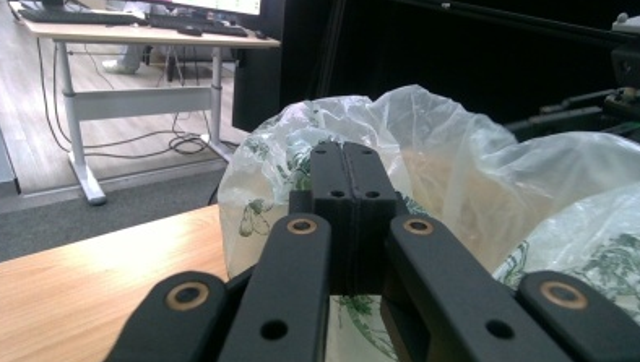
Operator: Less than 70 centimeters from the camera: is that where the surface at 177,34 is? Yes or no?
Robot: No
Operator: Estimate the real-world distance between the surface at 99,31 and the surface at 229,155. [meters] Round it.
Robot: 0.98
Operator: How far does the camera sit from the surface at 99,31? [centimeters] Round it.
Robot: 131
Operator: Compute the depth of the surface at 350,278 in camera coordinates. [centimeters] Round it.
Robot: 9
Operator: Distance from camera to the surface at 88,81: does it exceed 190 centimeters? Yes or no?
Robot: Yes
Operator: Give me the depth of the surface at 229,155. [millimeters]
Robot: 2155
